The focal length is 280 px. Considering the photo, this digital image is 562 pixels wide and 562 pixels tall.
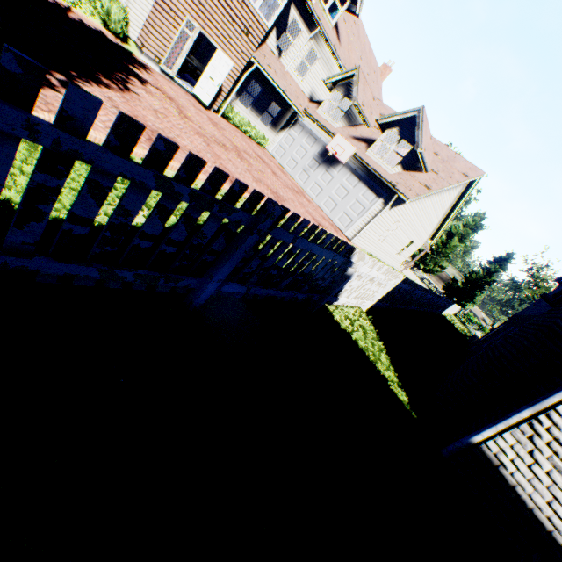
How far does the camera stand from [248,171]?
416 inches

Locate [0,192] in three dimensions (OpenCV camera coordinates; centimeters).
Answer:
(-135, -42, 135)

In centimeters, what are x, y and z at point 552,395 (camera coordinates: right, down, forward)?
(343, 145, 354)

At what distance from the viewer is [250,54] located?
46.0 ft

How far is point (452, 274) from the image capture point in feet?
212

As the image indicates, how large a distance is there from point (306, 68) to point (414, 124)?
10036 millimetres

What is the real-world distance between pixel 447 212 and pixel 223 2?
17.9m

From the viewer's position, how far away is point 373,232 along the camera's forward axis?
52.7 feet

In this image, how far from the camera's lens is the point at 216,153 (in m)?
9.38

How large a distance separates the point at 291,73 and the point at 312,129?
331cm

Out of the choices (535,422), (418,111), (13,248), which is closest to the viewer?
(13,248)

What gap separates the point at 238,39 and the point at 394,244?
14658mm

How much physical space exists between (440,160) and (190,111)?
14.4 metres

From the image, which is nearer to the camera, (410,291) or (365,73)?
(410,291)

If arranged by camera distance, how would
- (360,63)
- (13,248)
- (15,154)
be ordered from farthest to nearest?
(360,63)
(13,248)
(15,154)

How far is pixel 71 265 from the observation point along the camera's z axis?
1809mm

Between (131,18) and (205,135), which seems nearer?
(205,135)

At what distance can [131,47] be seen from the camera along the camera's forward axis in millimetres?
12008

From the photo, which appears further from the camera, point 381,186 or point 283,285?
point 381,186

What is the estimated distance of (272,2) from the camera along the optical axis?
13.2 meters

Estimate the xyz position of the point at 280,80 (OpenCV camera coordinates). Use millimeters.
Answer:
(-25, -11458, 16047)

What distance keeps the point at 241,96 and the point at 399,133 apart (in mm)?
9240

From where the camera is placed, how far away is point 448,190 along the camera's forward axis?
17.2 meters
